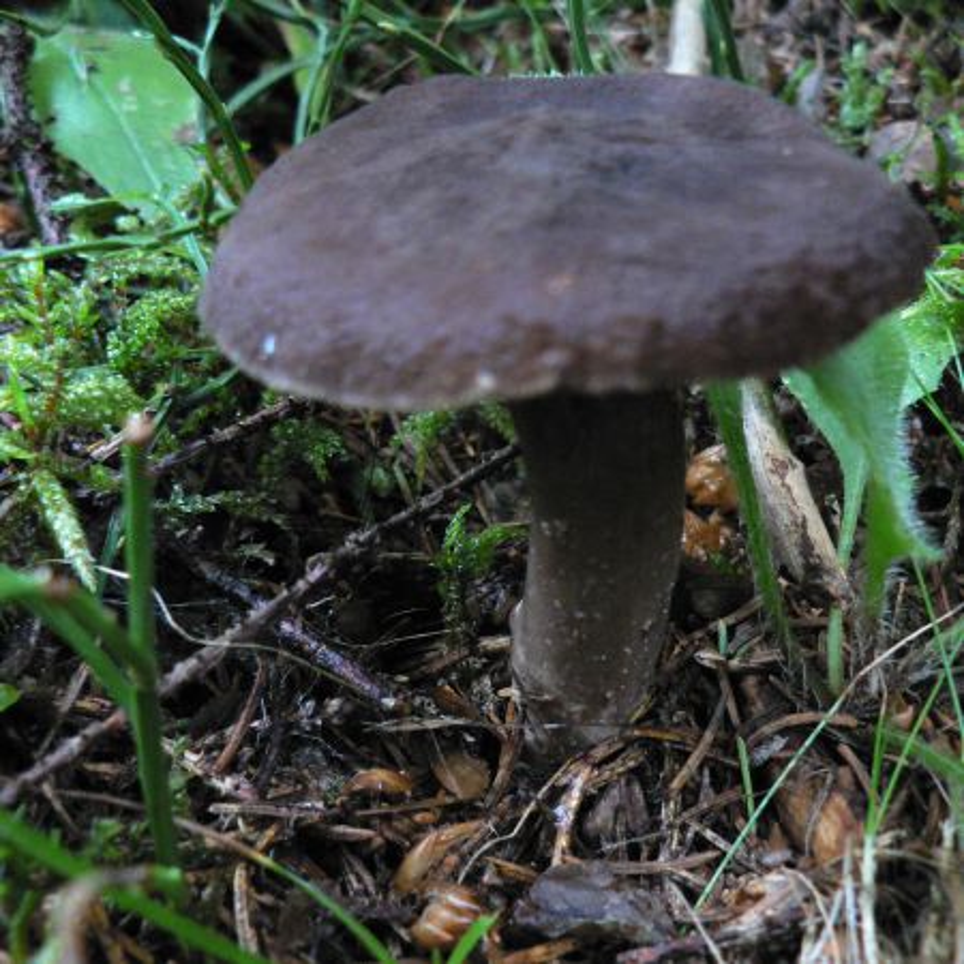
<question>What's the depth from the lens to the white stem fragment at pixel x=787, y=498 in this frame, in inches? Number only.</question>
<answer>7.5</answer>
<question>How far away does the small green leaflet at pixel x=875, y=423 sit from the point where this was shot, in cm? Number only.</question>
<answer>15.3</answer>
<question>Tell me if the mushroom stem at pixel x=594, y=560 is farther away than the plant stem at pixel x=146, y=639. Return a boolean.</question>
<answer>True</answer>
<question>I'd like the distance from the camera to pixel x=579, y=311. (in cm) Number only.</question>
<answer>12.3</answer>
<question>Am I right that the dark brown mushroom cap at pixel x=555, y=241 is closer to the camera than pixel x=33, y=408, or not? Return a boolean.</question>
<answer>True</answer>
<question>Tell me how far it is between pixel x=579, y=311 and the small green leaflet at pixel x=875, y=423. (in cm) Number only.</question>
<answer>4.4</answer>
